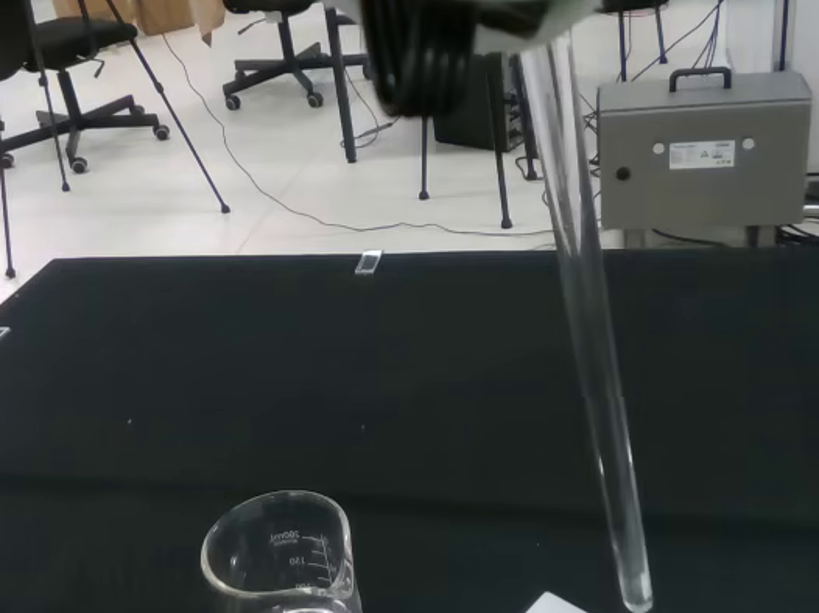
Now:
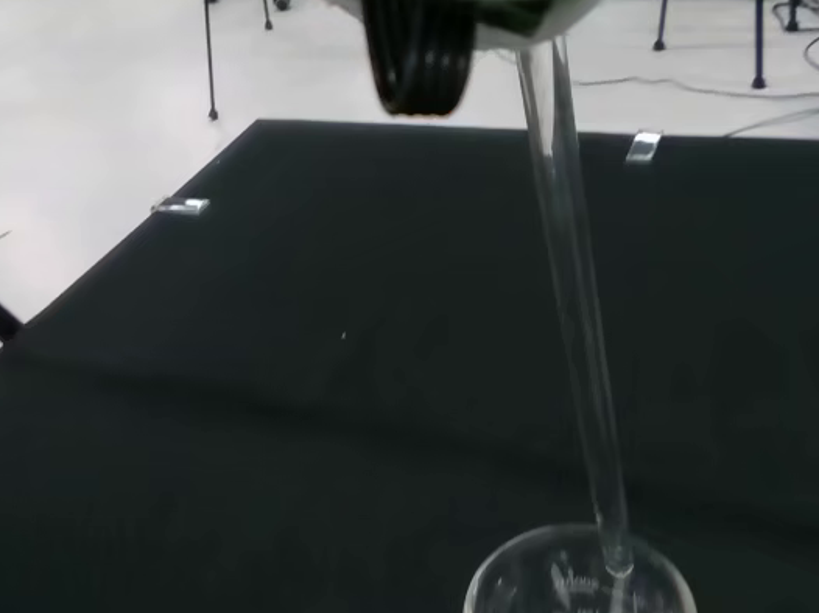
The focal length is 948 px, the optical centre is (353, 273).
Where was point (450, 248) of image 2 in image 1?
[218, 348]
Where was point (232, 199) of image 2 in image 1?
[32, 325]
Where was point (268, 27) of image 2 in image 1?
[65, 189]
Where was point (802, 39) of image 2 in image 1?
[539, 186]
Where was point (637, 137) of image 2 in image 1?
[363, 256]
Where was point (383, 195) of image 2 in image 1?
[163, 312]
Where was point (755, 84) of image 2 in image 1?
[504, 225]
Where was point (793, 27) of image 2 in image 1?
[532, 176]
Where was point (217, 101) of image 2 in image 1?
[13, 260]
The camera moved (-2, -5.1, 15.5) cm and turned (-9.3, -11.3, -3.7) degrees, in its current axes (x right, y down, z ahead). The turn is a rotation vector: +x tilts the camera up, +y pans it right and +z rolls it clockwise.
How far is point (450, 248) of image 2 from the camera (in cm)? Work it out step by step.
Match in image 1: (218, 348)
Lens distortion: small
Corrected for the turn = (218, 348) rotated by (9.3, 11.3, 3.7) degrees = (407, 191)
Disparity in y = 191 - 248 = -57 px
Pixels from centre = 191 - 273 = -82 px
Depth = (focal length * move down - pixels from centre * move ahead) / disparity = (948 * (-5.1) - (-82) * 15.5) / (-57) = (-4834.8 - (-1271)) / (-57) = -3563.8 / (-57) = 62.5 cm
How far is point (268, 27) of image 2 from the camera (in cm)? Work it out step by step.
Match in image 1: (65, 189)
Lens distortion: small
Corrected for the turn = (65, 189) rotated by (9.3, 11.3, 3.7) degrees = (266, 24)
Disparity in y = 24 - 27 = -3 px, too small to triangulate
Depth by eye ~ 324.4 cm
